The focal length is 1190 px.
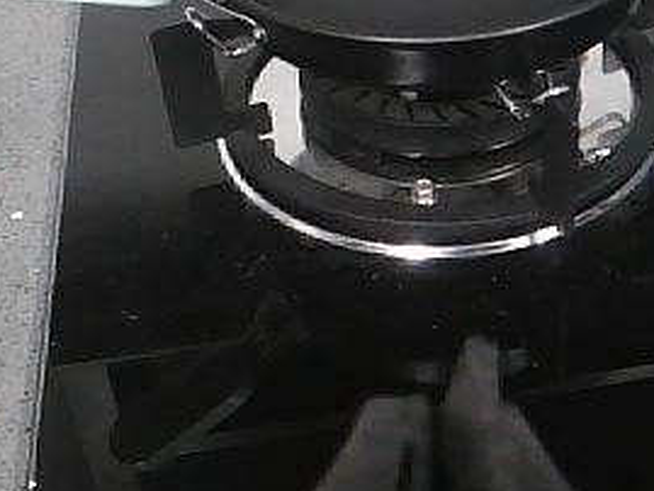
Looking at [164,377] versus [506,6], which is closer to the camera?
[164,377]

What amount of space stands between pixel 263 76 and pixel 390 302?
0.410 feet

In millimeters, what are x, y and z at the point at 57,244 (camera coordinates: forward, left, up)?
(440, 95, 1)

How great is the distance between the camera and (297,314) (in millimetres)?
398

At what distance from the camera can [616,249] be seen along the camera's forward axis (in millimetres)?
406

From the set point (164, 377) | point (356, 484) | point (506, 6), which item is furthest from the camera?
point (506, 6)

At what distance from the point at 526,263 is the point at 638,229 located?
0.044 meters

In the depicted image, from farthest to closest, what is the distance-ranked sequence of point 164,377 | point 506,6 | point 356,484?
point 506,6 → point 164,377 → point 356,484

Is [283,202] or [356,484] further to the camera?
[283,202]

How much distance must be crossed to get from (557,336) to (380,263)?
0.068 metres

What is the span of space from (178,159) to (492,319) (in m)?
0.149

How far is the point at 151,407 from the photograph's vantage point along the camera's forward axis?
37.5 cm

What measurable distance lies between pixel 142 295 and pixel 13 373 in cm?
4.7

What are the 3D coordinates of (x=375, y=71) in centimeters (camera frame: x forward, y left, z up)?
(36.5, -1.5, 5.3)

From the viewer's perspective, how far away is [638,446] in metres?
0.343

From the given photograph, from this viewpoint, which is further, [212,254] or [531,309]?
[212,254]

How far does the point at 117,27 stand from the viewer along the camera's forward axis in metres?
0.547

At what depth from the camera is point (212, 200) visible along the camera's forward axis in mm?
447

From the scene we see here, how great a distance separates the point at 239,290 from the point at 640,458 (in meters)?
0.147

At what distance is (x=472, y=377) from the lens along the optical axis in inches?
4.76

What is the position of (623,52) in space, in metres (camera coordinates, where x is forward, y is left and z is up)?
(0.476, -0.121, 0.079)

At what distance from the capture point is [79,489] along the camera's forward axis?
1.168 ft

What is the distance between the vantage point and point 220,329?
1.301 feet
